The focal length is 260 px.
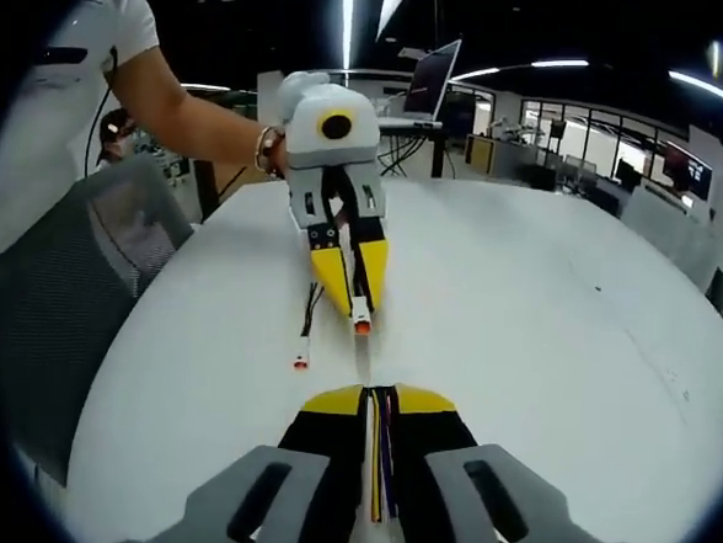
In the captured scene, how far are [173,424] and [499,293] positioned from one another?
31.4cm

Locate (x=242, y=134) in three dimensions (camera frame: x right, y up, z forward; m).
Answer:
(-0.145, 0.164, 0.259)

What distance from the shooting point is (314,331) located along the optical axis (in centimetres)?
20.5

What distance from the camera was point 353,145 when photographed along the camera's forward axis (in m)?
0.192

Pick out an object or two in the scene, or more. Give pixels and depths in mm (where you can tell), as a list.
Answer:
- laptop [432, 78]: 553 mm
- grey mesh chair [69, 305]

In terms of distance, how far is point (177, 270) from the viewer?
0.907 ft

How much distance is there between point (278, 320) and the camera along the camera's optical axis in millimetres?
214

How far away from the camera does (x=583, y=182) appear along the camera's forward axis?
130.03 inches

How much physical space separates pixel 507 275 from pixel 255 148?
332mm

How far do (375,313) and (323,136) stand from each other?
15.2cm

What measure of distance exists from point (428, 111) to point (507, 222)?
35.6cm

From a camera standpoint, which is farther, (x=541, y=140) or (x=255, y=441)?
(x=541, y=140)

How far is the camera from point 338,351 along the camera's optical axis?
0.618 ft

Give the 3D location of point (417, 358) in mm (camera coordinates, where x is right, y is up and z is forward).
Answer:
(41, -65, 183)

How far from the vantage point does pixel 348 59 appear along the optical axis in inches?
176.32

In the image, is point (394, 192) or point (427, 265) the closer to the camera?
point (427, 265)

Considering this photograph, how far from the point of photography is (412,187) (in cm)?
55.8

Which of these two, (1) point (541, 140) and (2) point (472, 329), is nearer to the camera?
(2) point (472, 329)
